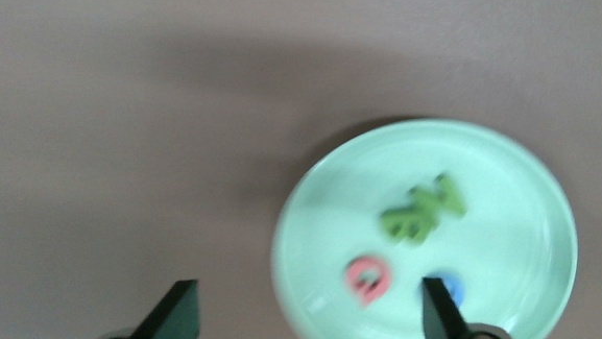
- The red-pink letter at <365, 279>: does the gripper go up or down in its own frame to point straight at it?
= down
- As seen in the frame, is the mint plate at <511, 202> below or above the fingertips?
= Above
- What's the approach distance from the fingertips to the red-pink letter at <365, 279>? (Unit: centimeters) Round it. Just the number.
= 13
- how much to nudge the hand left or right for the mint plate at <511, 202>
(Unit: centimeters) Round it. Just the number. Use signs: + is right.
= +13
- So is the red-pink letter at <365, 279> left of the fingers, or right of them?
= right
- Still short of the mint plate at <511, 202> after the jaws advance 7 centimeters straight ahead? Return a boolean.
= True
